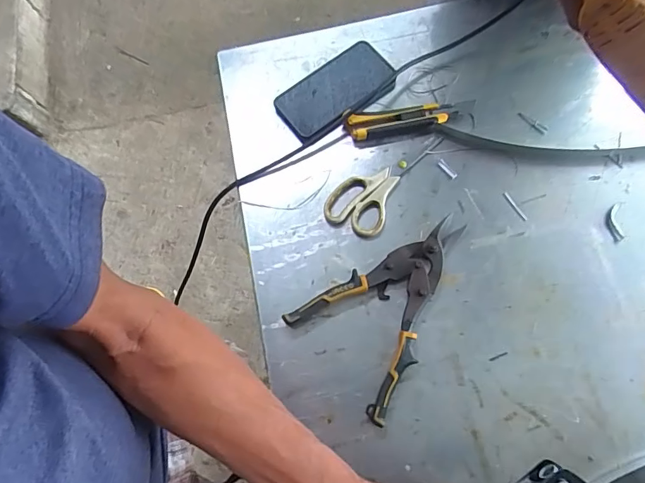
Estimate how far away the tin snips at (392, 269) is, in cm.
52.5
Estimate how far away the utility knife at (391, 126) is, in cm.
59.9
